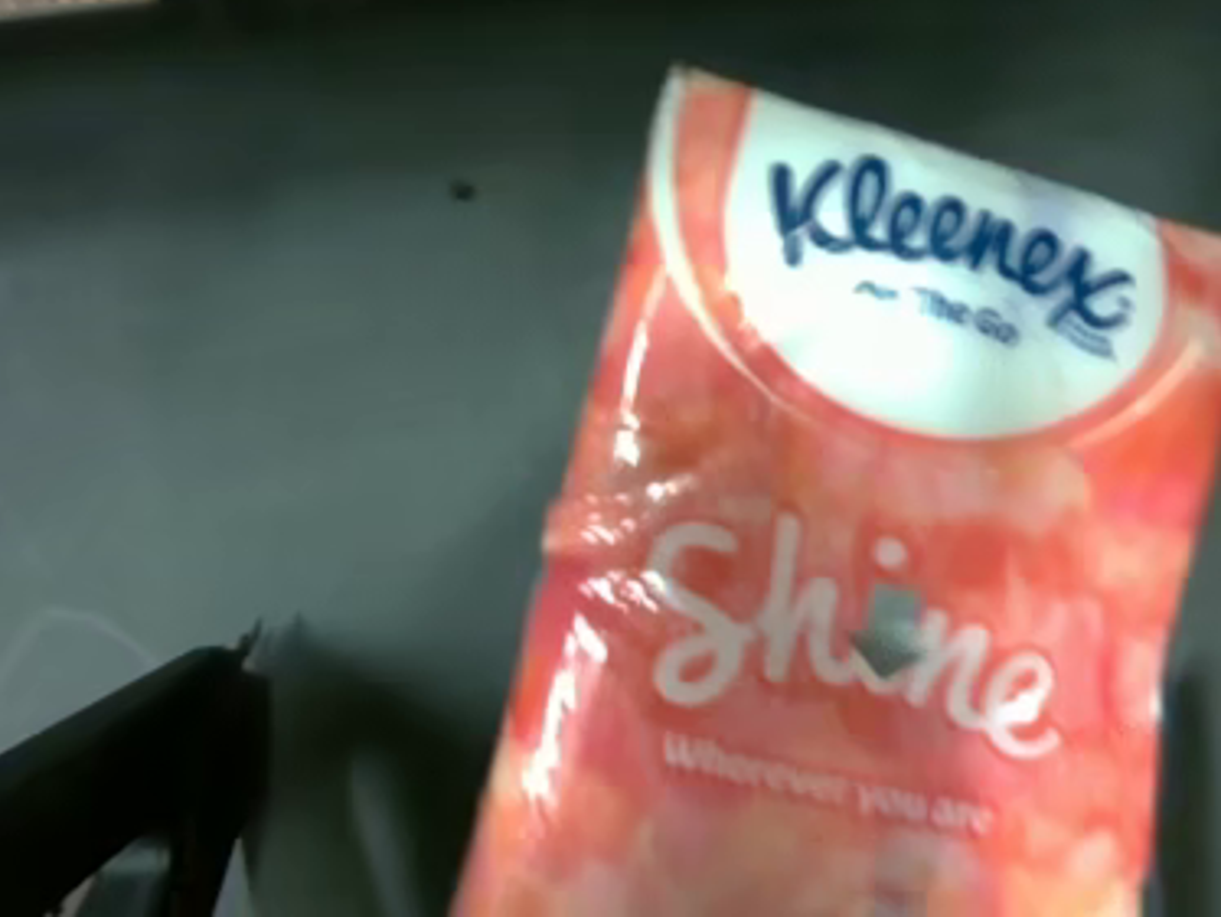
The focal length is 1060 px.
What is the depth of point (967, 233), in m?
0.09
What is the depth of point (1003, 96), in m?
0.12
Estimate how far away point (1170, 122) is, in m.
0.12
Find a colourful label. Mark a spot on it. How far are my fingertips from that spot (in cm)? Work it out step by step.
Where the fingertips would meet: at (761, 707), depth ≈ 9.5 cm
Colourful label: at (883, 504), depth ≈ 8.1 cm
Ahead = object depth − fingertip depth = 8.1 − 9.5 = -1.4 cm
Right of the fingertips ≈ 0.9 cm
Down from the fingertips ≈ -2.1 cm
Total distance = √(ahead² + right² + down²) = √((-1.4)² + 0.9² + (-2.1)²) = 2.7 cm
